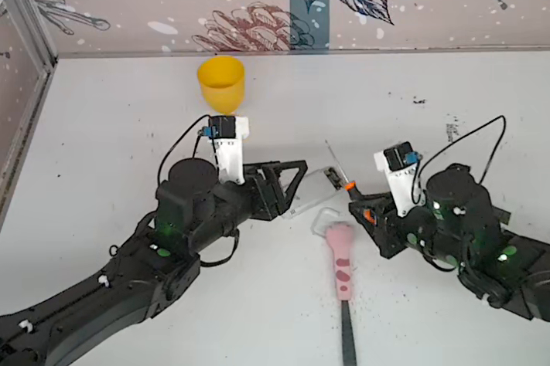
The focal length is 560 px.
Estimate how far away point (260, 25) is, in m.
1.233
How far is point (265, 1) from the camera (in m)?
1.185
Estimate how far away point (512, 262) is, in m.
0.625
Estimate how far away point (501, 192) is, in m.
1.012
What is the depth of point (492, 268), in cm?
62.9
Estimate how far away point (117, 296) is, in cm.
55.5
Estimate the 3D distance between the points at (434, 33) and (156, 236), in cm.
82.0
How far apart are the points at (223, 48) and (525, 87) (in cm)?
65.7
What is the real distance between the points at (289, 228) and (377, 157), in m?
0.278
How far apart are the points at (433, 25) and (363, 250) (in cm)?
54.5
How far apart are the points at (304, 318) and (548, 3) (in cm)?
82.5
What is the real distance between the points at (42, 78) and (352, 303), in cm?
85.0
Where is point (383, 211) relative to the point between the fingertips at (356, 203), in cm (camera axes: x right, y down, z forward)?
2.5, -0.5, -8.3
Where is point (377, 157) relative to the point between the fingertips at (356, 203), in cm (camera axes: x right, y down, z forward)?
1.8, -7.7, -8.0
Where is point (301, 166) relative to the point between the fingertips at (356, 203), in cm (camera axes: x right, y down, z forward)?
-8.5, -6.2, -6.0
